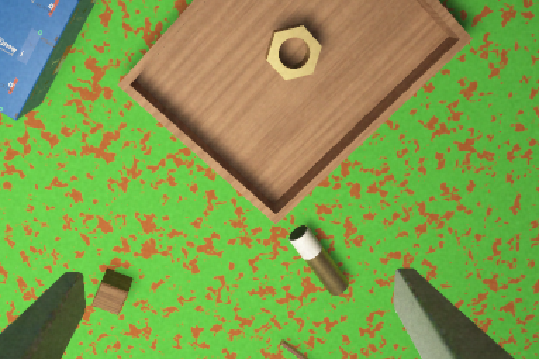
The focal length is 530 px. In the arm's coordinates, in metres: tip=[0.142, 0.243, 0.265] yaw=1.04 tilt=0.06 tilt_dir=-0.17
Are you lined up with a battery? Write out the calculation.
Battery: pixel (318, 259)
Spot straight below the gripper: (229, 84)
Gap right in the picture ≈ 0.077 m
Gap up in the picture ≈ -0.157 m
Picture right, in the arm's axes = (cos(yaw), sin(yaw)) = (cos(1.04), sin(1.04)) = (0.506, 0.862)
Picture up, in the arm's axes = (-sin(yaw), cos(yaw)) = (-0.862, 0.506)
Move = gap right · picture right + gap up · picture up = 0.077 · (0.506, 0.862) + (-0.157) · (-0.862, 0.506) = (0.174, -0.013) m
New position = tip + move = (0.142, 0.243) + (0.174, -0.013) = (0.316, 0.230) m
Distance to move = √(0.174² + (-0.013)²) = 0.174 m
Lined up (within 0.02 m)? 0.174 ≥ 0.02, so no
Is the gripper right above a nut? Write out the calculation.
Nut: pixel (307, 59)
Spot straight below the gripper: (229, 84)
Gap right in the picture ≈ 0.063 m
Gap up in the picture ≈ 0.022 m
Picture right, in the arm's axes = (cos(yaw), sin(yaw)) = (cos(1.04), sin(1.04)) = (0.506, 0.862)
Picture up, in the arm's axes = (-sin(yaw), cos(yaw)) = (-0.862, 0.506)
Move = gap right · picture right + gap up · picture up = 0.063 · (0.506, 0.862) + 0.022 · (-0.862, 0.506) = (0.013, 0.065) m
New position = tip + move = (0.142, 0.243) + (0.013, 0.065) = (0.155, 0.308) m
Distance to move = √(0.013² + 0.065²) = 0.066 m
Lined up (within 0.02 m)? 0.066 ≥ 0.02, so no
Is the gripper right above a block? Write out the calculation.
Block: pixel (113, 292)
Spot straight below the gripper: (229, 84)
Gap right in the picture ≈ -0.107 m
Gap up in the picture ≈ -0.181 m
Picture right, in the arm's axes = (cos(yaw), sin(yaw)) = (cos(1.04), sin(1.04)) = (0.506, 0.862)
Picture up, in the arm's axes = (-sin(yaw), cos(yaw)) = (-0.862, 0.506)
Move = gap right · picture right + gap up · picture up = -0.107 · (0.506, 0.862) + (-0.181) · (-0.862, 0.506) = (0.102, -0.184) m
New position = tip + move = (0.142, 0.243) + (0.102, -0.184) = (0.244, 0.059) m
Distance to move = √(0.102² + (-0.184)²) = 0.210 m
Lined up (within 0.02 m)? 0.210 ≥ 0.02, so no
